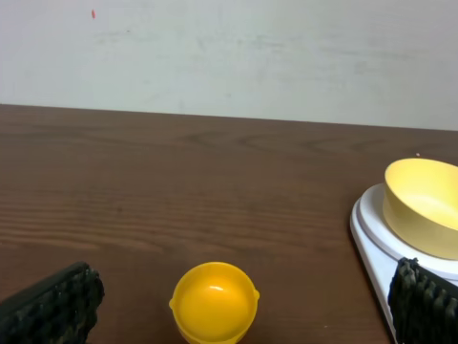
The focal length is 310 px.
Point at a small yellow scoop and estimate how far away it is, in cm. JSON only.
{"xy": [215, 303], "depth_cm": 26.2}
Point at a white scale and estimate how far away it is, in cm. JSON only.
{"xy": [375, 229], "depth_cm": 31.6}
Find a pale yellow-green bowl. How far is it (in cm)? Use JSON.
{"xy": [448, 207], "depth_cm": 34.0}
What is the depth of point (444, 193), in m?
0.344
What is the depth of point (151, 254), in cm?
30.7
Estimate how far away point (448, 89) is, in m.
0.623
